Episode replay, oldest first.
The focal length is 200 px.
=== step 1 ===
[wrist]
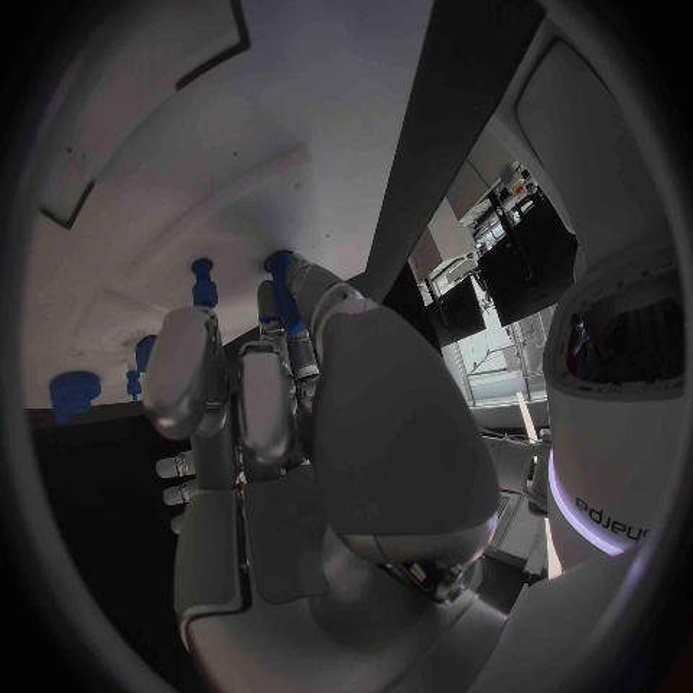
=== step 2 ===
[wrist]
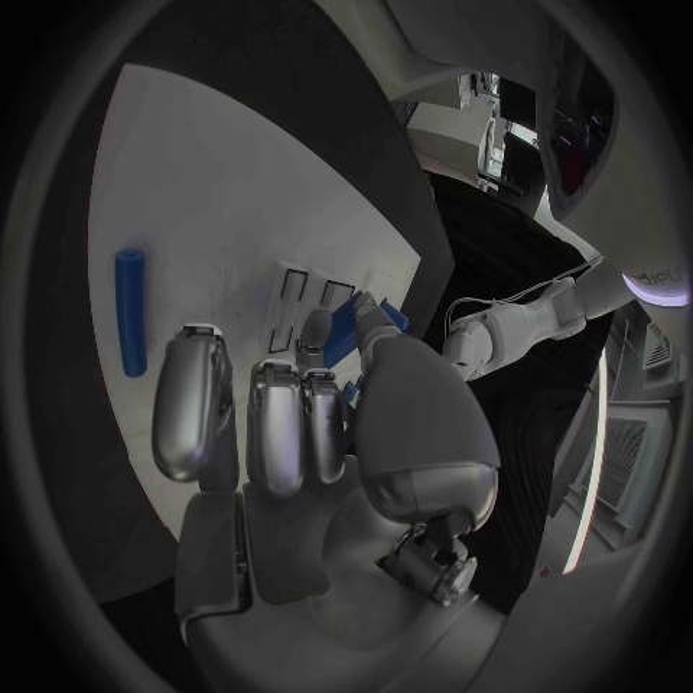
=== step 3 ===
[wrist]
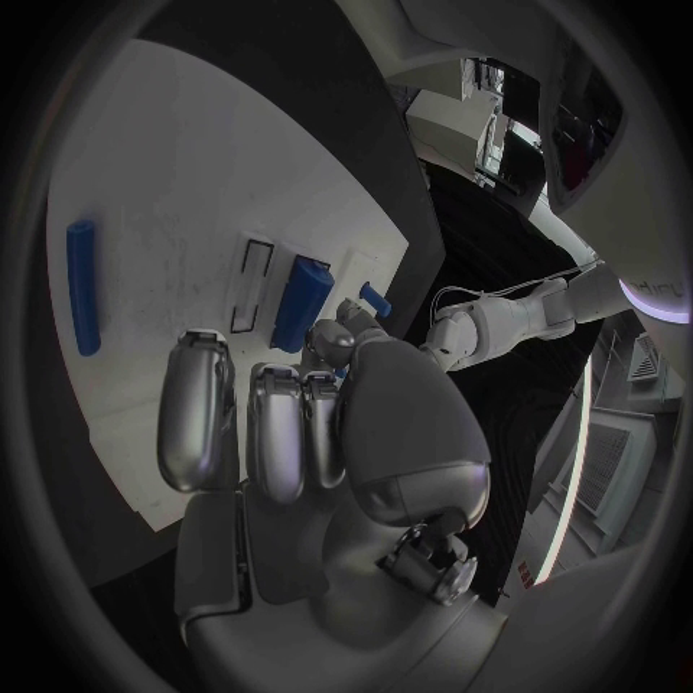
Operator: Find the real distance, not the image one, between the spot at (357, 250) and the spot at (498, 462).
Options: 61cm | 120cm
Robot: 120cm
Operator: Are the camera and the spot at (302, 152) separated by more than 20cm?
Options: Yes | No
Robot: No
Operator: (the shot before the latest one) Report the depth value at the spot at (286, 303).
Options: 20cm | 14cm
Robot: 14cm
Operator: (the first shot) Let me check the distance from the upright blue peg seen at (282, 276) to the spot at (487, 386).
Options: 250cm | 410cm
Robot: 410cm
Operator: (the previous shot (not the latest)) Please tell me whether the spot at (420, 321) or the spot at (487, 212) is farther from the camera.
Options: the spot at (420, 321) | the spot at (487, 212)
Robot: the spot at (487, 212)
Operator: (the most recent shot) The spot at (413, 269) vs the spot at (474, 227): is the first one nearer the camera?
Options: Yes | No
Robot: Yes
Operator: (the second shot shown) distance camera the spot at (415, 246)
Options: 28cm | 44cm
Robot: 28cm
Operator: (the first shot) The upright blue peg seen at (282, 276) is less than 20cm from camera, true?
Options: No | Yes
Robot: Yes
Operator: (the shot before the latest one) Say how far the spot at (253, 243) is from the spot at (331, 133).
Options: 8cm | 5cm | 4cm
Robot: 8cm
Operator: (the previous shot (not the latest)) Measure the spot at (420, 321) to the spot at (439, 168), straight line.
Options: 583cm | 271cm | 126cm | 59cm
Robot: 126cm
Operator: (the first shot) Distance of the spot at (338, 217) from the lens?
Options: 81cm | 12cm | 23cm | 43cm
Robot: 12cm
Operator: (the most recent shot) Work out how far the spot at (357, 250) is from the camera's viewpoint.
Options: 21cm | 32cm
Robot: 21cm
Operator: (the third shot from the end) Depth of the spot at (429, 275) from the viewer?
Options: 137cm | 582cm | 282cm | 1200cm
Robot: 137cm
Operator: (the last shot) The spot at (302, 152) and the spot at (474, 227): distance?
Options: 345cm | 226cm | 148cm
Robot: 148cm
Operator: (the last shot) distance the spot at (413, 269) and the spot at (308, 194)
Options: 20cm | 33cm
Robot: 33cm
